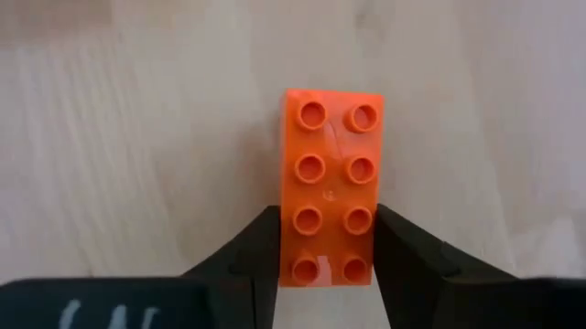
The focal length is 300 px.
Input: Identify whichever of the orange eight-stud block at (330, 174) and the spot at (428, 281) lies farther from the camera. Reply in plain English.
Output: Between the orange eight-stud block at (330, 174) and the spot at (428, 281), the more distant from the lens is the orange eight-stud block at (330, 174).
Input: The spot at (236, 164) is how far from the camera in inches? Roughly is fine. Reply in plain English.
Output: The distance from the camera to the spot at (236, 164) is 5 inches.
Input: camera to the spot at (72, 232) distance pls
[inches] Roughly is fine. Reply in plain English.
Output: The distance between the lens and the spot at (72, 232) is 4 inches.
